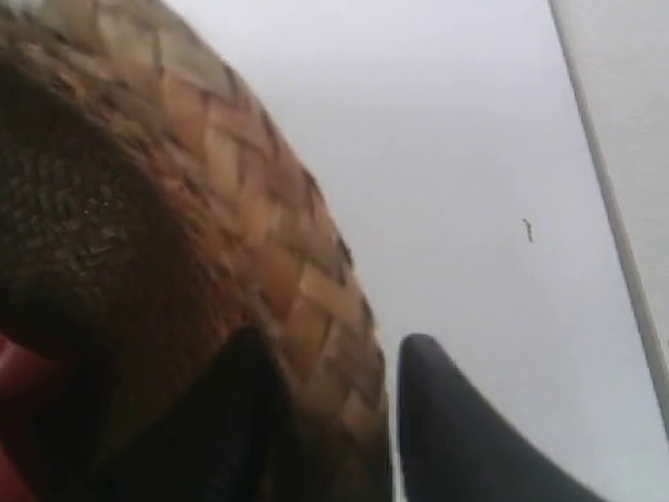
- Point 428,78 — depth? Use cm.
- 38.6 centimetres.
- Of point 482,431 and point 530,147, which one is farther from the camera?
- Point 530,147.
- Point 652,324 — depth? Use cm.
- 38.1 centimetres.
- Work out how far point 307,98 is from the camera's viewpoint. Use cm.
- 36.8 centimetres.
- Find the distance between point 508,282 and the camera. Use cm.
- 37.0 centimetres.
- What is the distance between the camera and point 303,6? Use cm.
- 37.9 centimetres.
- What's the as-the-crow-flies distance from point 508,282 to point 530,147? Use cm.
- 8.1 centimetres.
